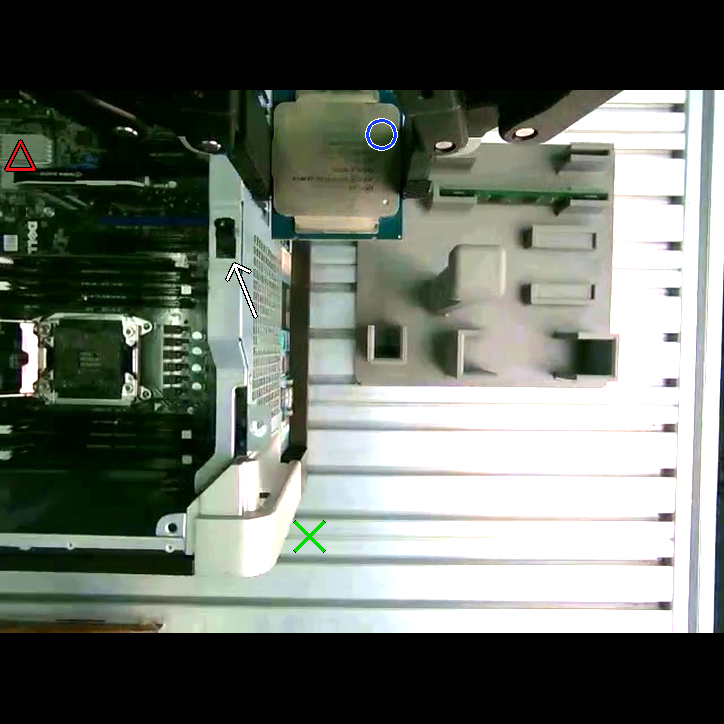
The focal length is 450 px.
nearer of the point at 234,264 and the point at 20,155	the point at 234,264
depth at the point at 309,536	39.4 centimeters
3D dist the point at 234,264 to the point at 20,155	28.4 centimeters
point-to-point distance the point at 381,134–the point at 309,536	34.2 centimeters
